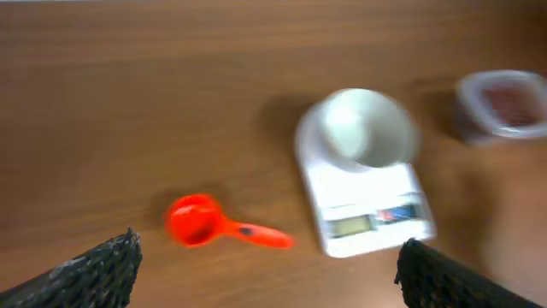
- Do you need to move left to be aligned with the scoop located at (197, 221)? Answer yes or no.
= Yes
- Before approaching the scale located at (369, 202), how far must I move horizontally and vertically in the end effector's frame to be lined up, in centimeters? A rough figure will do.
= right 13, then down 15
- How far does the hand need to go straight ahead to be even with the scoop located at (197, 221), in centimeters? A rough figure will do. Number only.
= 19
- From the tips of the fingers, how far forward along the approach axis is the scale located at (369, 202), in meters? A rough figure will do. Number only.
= 0.24
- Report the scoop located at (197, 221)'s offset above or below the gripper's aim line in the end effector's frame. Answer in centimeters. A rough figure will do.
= down 14
